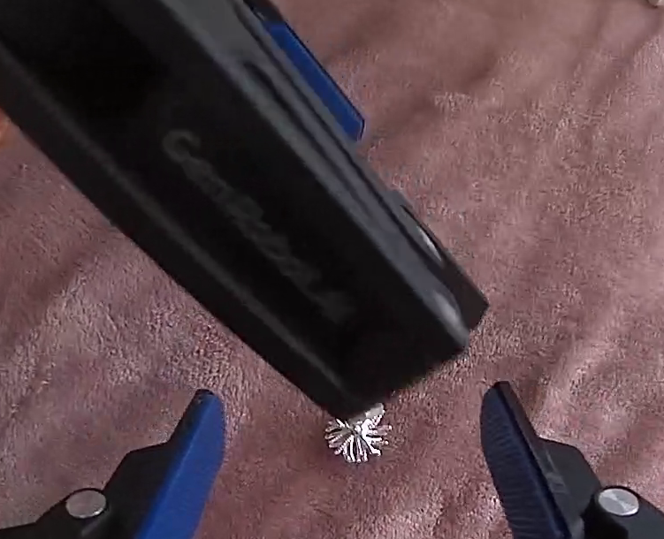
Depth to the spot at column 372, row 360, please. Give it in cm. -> It's 6.3 cm away.
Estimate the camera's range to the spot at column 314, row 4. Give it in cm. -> I'd say 26.2 cm.
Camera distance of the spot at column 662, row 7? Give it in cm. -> Roughly 25.5 cm.
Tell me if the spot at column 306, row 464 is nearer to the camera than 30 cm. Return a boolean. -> True
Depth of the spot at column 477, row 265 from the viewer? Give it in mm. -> Approximately 192 mm.
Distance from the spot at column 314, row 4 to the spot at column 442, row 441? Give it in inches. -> I'd say 8.7 in.
